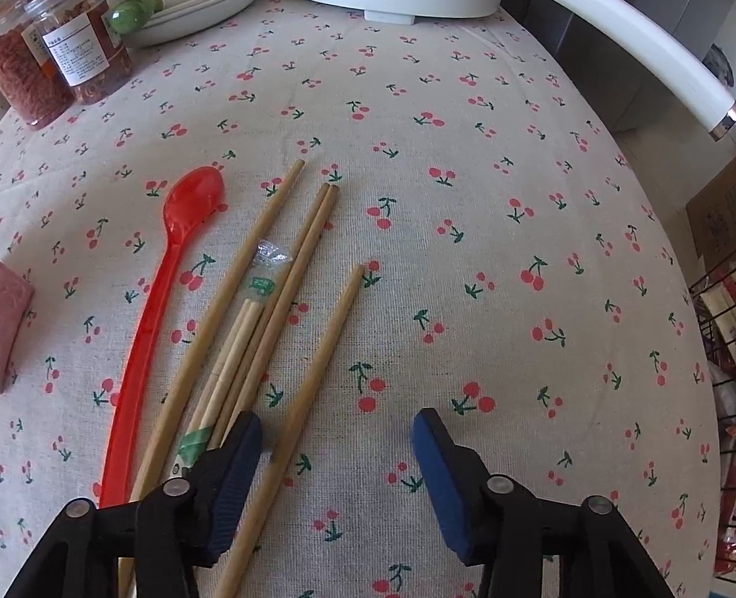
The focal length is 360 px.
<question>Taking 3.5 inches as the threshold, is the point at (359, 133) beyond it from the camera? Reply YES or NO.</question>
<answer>YES</answer>
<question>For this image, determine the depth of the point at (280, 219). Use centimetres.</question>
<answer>It's roughly 15.2 centimetres from the lens.</answer>
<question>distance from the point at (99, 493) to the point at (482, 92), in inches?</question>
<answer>~12.1 inches</answer>
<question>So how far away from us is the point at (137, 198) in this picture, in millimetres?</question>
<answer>The point at (137, 198) sits about 154 millimetres away.</answer>
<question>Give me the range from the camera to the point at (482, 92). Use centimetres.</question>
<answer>20.3 centimetres, roughly.</answer>
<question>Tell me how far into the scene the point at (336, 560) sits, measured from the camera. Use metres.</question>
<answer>I'd say 0.100 metres.</answer>
